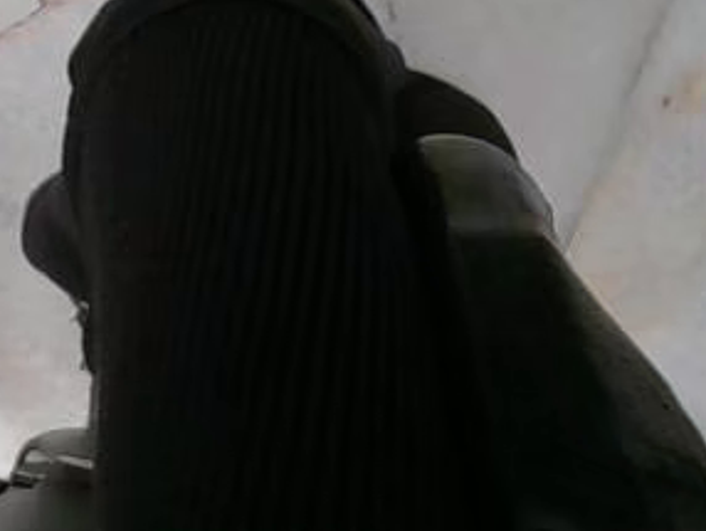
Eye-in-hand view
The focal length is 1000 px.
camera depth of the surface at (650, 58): 66.4 cm
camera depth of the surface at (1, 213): 63.7 cm
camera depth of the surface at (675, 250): 69.0 cm
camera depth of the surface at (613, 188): 67.7 cm
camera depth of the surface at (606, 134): 67.0 cm
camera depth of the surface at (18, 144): 63.1 cm
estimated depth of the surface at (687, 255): 69.1 cm
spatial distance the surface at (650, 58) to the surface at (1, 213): 43.4 cm
